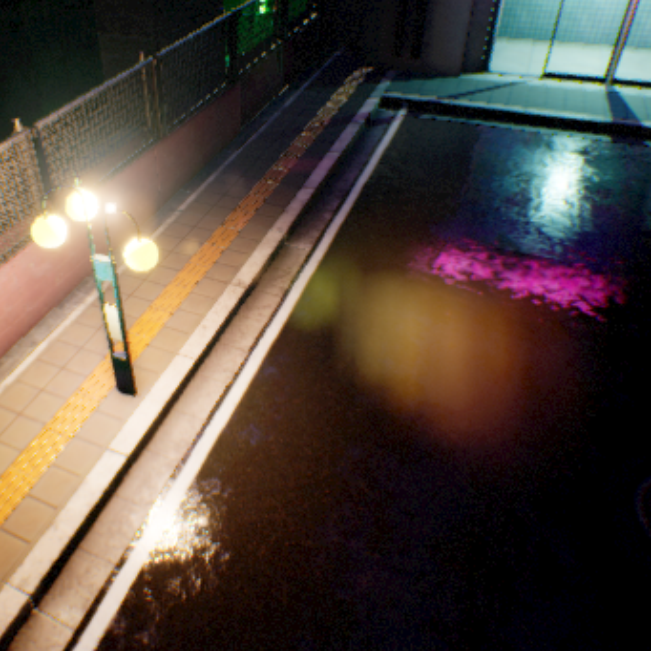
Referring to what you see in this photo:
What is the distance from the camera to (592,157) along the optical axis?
1133 cm

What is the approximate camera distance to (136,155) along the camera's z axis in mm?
7769

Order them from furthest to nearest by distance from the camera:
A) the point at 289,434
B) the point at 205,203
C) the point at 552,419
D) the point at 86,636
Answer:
the point at 205,203 → the point at 552,419 → the point at 289,434 → the point at 86,636

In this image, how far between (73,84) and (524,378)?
24.7 metres

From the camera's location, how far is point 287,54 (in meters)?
12.6

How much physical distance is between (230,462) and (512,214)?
608 centimetres

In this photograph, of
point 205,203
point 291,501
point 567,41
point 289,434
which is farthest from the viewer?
point 567,41

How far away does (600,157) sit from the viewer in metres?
11.3

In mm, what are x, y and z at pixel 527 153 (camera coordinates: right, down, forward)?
(3486, -3107, 11361)

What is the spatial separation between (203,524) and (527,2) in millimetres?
15246

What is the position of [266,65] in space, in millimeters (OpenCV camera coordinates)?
(-1191, -5182, 11647)

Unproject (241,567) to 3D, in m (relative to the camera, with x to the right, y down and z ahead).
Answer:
(-0.73, 1.94, 5.17)

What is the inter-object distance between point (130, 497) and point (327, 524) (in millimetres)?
1752

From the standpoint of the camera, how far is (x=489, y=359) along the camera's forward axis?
726 cm

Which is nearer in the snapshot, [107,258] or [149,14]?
[107,258]

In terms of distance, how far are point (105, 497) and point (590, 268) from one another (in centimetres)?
674

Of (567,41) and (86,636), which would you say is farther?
(567,41)

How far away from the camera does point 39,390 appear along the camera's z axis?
19.8 ft

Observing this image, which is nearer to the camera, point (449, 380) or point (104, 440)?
point (104, 440)

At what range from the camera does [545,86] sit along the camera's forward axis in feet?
44.0

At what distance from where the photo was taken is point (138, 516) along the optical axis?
537 cm

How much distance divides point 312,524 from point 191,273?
141 inches

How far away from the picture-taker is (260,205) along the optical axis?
913 centimetres
